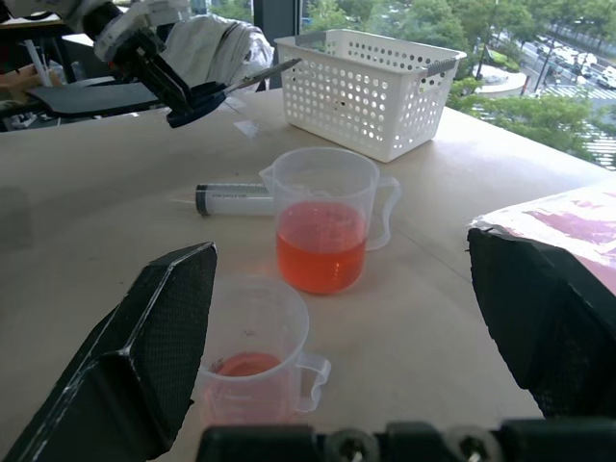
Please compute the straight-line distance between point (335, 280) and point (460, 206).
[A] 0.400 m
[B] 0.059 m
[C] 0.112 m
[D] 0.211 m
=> D
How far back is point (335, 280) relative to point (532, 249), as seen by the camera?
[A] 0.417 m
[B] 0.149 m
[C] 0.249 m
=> C
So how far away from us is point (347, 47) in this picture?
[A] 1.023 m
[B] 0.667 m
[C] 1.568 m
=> B
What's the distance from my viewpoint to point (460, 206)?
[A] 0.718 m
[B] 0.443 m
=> B
